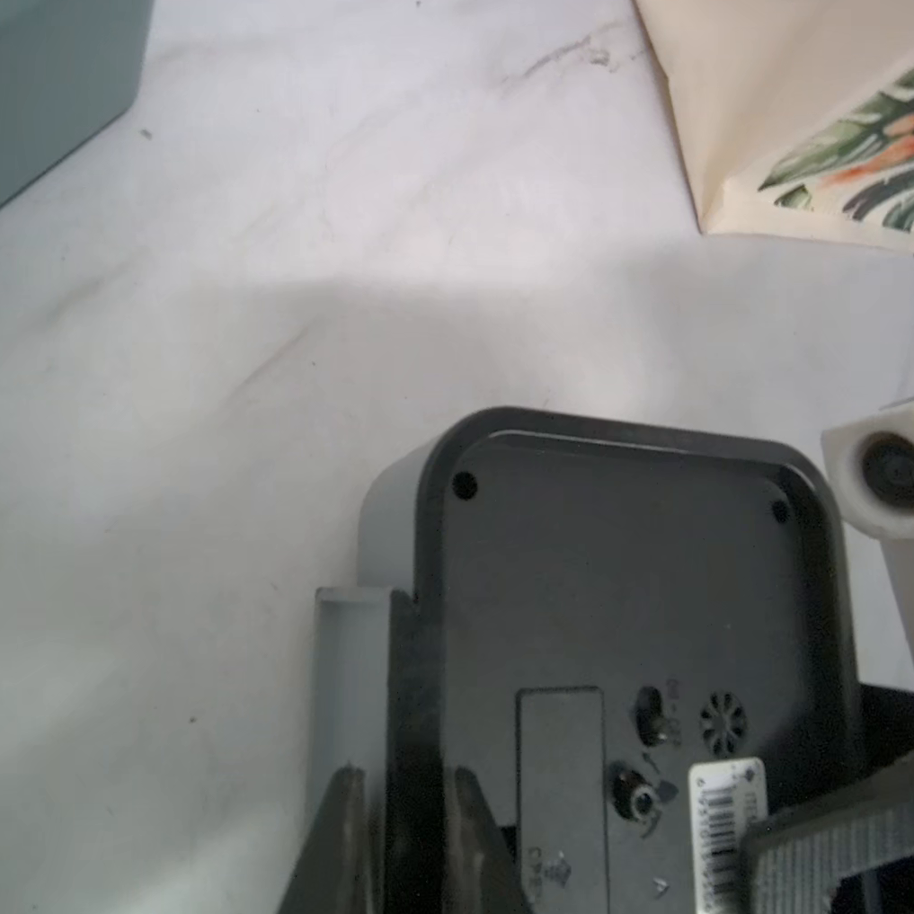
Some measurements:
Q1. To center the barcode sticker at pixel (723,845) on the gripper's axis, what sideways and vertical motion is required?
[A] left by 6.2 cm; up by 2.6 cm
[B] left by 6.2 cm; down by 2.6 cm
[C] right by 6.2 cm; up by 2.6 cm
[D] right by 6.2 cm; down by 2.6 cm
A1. D

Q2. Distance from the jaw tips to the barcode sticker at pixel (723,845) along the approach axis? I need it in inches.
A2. 0.3 in.

